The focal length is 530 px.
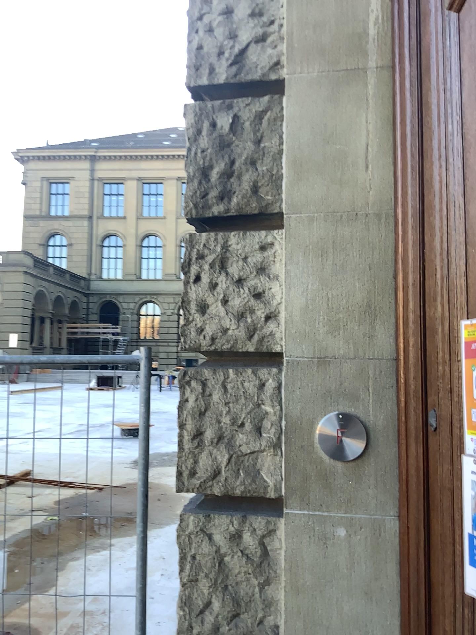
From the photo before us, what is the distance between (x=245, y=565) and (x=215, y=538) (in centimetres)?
14

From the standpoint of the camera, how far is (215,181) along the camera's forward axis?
1982mm

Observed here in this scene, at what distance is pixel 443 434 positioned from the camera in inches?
53.3

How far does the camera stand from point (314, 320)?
1.81m

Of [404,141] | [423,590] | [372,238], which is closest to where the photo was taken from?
[423,590]

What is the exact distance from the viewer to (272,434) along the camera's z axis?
6.08ft

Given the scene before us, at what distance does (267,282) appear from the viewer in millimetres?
1903

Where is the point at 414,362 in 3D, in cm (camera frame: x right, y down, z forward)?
(53, 16, 159)

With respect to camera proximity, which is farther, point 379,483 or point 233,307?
point 233,307

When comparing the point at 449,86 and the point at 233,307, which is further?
the point at 233,307

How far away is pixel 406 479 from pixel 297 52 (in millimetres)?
1514

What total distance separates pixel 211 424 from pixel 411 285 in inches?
33.1

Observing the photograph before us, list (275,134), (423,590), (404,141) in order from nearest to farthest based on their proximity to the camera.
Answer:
1. (423,590)
2. (404,141)
3. (275,134)

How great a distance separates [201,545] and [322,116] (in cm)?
158

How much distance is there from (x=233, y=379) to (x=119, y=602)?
3.10 metres

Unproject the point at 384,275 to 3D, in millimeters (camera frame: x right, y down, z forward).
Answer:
(501, -120, 1793)

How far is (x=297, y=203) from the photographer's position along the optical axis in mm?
1858

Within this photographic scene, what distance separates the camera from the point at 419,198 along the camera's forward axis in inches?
61.9

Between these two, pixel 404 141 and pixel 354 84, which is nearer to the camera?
pixel 404 141

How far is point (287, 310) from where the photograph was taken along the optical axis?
183 cm

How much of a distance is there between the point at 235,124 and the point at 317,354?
92 cm

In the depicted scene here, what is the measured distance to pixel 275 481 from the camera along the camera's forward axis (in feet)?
6.08

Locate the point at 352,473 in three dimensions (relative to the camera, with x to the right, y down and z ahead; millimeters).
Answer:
(380, 539, 1740)
